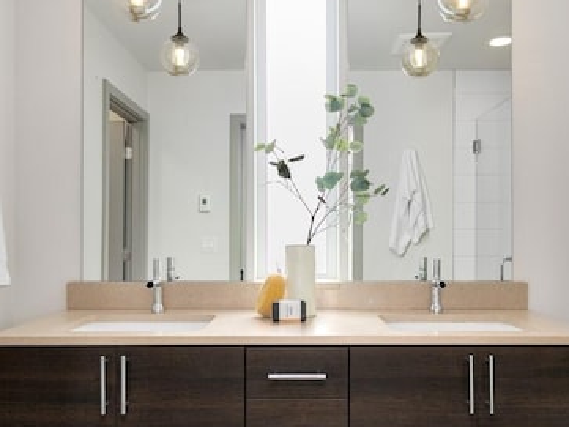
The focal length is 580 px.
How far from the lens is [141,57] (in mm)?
2459

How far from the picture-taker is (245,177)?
244cm

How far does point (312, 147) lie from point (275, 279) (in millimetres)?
644

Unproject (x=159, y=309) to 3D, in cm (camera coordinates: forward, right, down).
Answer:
(231, -49, 38)

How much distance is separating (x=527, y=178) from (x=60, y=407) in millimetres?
1925

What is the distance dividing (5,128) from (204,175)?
31.1 inches

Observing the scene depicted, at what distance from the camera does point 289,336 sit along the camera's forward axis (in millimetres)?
1742

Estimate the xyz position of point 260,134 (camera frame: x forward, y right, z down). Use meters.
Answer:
(2.47, -0.10, -0.33)

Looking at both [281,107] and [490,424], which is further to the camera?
[281,107]

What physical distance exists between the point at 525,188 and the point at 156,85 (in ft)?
5.20

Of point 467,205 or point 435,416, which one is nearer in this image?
point 435,416

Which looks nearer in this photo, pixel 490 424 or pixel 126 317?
pixel 490 424

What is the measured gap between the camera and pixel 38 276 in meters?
2.38

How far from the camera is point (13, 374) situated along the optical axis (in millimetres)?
1753

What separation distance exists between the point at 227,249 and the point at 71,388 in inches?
33.6

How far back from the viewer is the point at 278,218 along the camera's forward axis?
246 centimetres

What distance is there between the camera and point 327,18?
248 centimetres

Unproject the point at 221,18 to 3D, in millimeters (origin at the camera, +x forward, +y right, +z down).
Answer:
(2460, -261, -813)

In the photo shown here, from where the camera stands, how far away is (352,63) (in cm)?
242

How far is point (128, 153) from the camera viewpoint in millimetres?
2441

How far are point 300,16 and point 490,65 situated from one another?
32.2 inches
